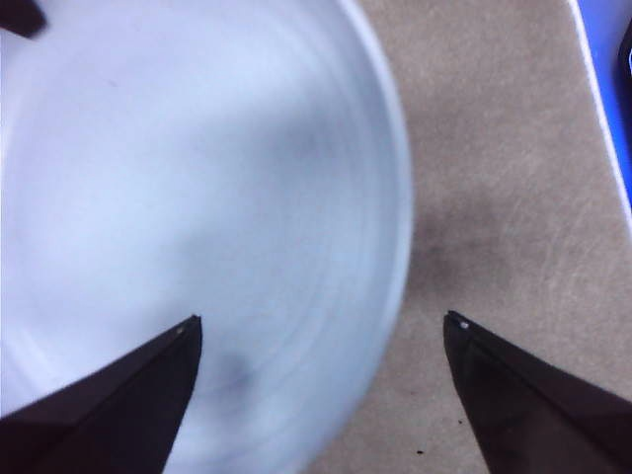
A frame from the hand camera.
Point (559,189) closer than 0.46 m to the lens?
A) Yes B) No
A) Yes

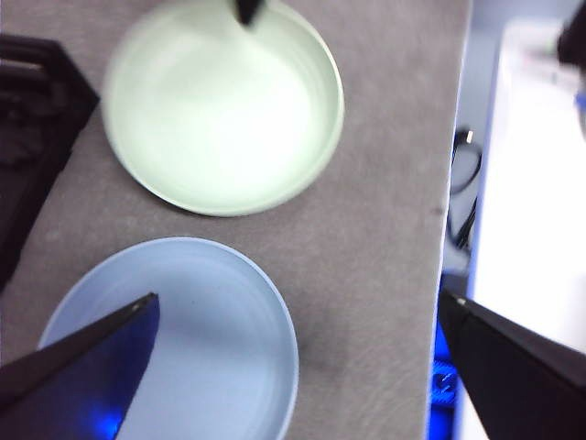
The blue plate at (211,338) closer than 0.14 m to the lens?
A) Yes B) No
B) No

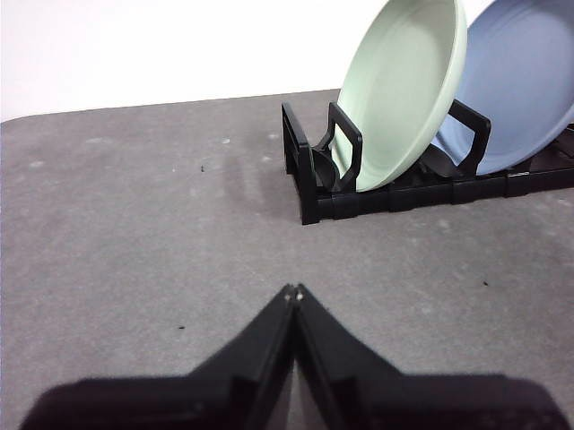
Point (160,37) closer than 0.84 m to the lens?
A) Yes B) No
A) Yes

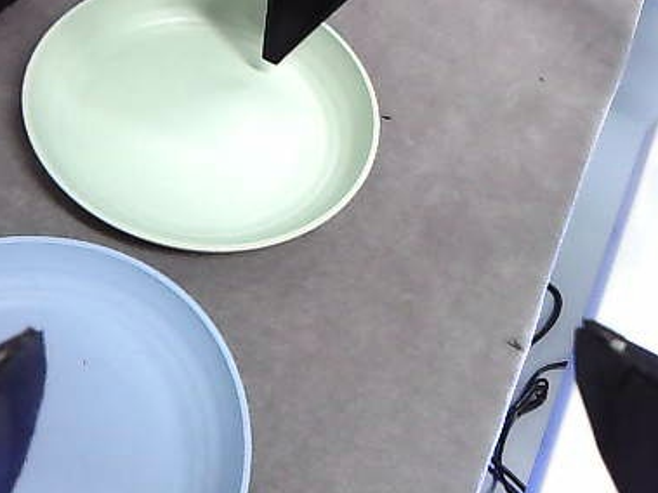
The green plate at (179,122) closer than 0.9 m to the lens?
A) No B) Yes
B) Yes

